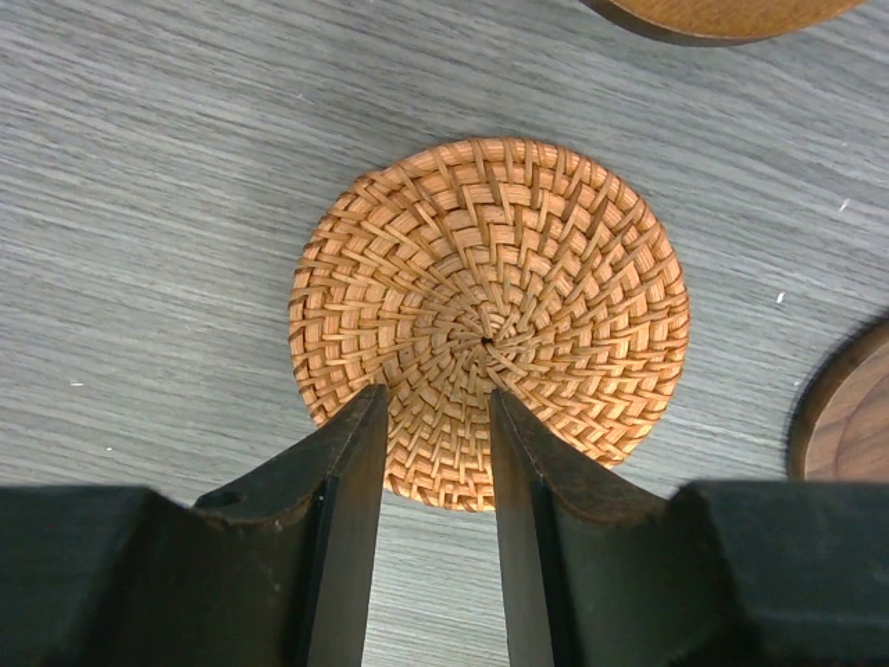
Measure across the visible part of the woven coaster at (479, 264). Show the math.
Physical span ≈ 10.1 cm
Edges: (300, 386), (673, 252)
Span in pixels = √((673 − 300)² + (386 − 252)²) = 396 px
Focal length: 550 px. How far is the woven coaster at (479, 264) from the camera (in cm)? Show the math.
Distance = focal length × physical span / span in pixels = 550 × 10.1 / 396 = 14.0 cm
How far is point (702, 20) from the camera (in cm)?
11.3
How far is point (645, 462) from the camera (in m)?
0.166
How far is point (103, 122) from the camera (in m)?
0.130
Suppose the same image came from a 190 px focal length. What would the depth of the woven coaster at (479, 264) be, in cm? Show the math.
Distance = focal length × physical span / span in pixels = 190 × 10.1 / 396 = 4.8 cm
